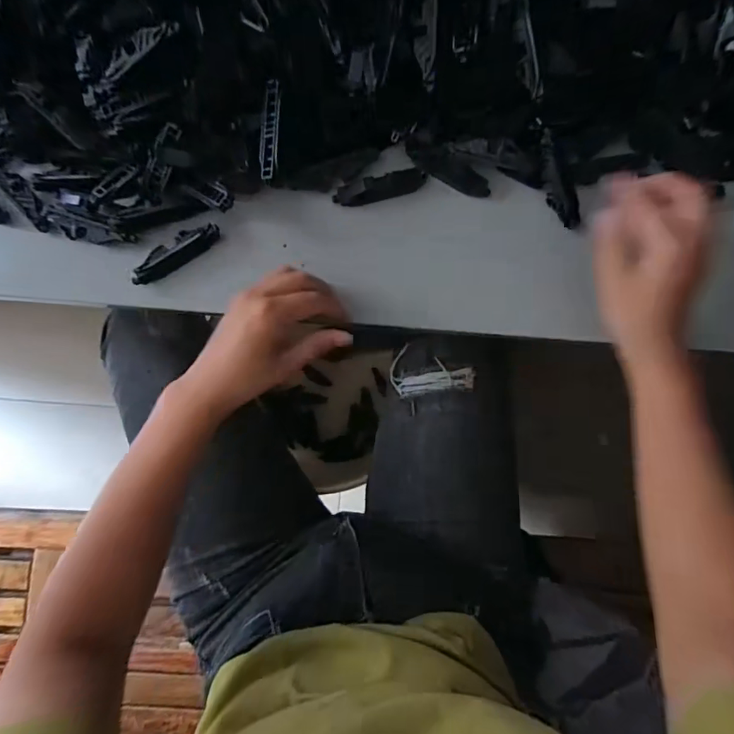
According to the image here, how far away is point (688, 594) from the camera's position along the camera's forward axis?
312 mm

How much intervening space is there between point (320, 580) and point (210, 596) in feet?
0.44

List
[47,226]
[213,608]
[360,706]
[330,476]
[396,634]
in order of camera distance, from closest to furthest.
[360,706] → [396,634] → [47,226] → [213,608] → [330,476]

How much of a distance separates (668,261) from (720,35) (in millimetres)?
222

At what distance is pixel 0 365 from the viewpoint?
1116mm

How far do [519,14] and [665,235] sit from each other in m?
0.20

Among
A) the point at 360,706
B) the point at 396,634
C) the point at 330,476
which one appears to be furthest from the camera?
the point at 330,476

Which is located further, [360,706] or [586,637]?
[586,637]

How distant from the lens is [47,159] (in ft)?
1.35

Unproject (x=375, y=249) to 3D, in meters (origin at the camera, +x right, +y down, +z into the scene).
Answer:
(0.009, -0.110, 0.442)

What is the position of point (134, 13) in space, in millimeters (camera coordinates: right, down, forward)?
(-180, -274, 364)

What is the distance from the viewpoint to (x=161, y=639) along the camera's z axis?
0.63m

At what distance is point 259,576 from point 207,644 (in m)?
0.08

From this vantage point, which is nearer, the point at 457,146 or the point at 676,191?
the point at 676,191

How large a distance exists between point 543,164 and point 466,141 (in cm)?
6.8

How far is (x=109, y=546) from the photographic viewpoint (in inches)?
12.49

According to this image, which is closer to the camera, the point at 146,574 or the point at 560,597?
the point at 146,574

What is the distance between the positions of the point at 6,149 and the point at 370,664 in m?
0.52

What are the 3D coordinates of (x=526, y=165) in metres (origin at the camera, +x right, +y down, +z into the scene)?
(0.135, -0.171, 0.399)

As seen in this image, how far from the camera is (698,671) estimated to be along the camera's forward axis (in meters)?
0.29

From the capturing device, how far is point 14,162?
16.35 inches

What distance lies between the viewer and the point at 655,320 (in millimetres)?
334

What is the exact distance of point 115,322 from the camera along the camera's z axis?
497 mm
